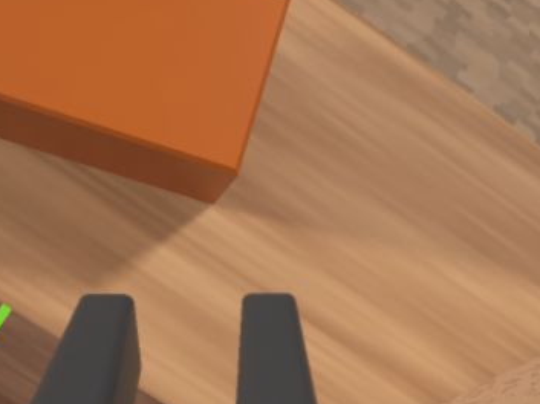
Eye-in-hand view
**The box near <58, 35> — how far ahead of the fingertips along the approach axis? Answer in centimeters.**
5.9cm from the fingertips.

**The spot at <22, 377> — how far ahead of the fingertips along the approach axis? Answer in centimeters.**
5.6cm from the fingertips.

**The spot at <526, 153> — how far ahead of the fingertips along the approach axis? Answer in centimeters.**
9.8cm from the fingertips.

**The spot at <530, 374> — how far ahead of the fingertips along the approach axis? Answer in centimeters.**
6.0cm from the fingertips.

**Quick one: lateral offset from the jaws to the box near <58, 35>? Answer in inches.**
Best guess: 0.9in to the left.

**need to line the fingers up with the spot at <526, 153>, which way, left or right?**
Looks like right.

